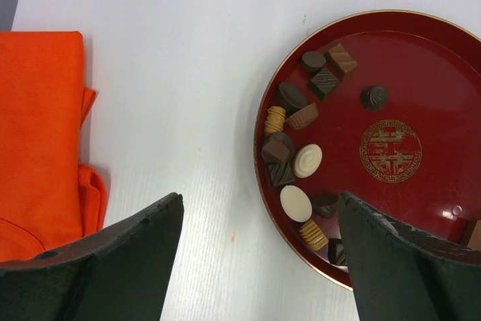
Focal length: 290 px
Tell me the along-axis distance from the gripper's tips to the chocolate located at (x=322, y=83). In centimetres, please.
18.0 cm

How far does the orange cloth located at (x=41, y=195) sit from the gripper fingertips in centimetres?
26.0 cm

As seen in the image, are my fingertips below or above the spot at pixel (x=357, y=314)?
above

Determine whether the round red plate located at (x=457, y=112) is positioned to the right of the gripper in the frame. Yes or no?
yes

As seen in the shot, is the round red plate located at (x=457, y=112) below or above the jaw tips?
above

